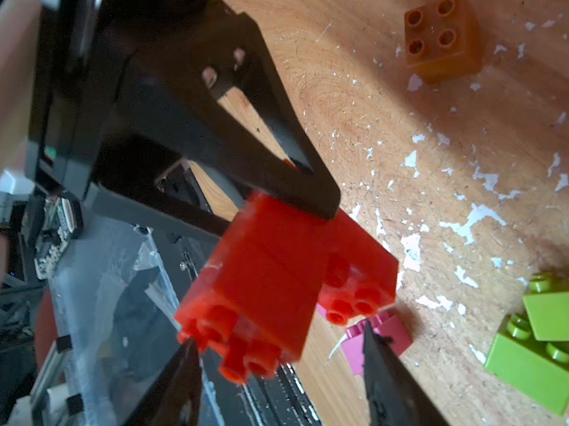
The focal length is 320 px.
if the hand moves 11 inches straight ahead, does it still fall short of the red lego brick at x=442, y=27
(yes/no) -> no
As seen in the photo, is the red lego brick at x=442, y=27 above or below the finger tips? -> above
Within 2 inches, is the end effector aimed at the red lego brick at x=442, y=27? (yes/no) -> no
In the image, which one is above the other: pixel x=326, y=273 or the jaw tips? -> pixel x=326, y=273
